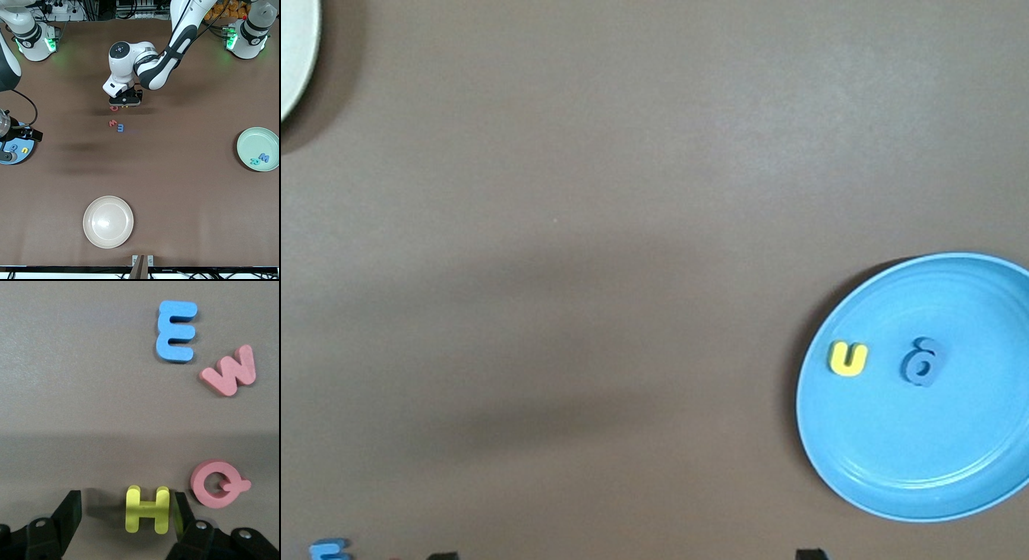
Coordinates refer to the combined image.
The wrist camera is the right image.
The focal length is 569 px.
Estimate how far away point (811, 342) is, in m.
0.384
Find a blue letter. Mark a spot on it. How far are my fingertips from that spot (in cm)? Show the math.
Where the fingertips would meet: pixel (630, 559), depth ≈ 16.4 cm
Blue letter: pixel (920, 361), depth ≈ 40.4 cm
Ahead = object depth − fingertip depth = 40.4 − 16.4 = 24.0 cm
Right of the fingertips ≈ 19.1 cm
Down from the fingertips ≈ -5.4 cm
Distance = √(ahead² + right² + down²) = √(24.0² + 19.1² + (-5.4)²) = 31.1 cm
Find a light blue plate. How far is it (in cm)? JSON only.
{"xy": [987, 468], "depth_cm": 41.9}
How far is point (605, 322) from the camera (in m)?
0.400
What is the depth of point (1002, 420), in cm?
41.4
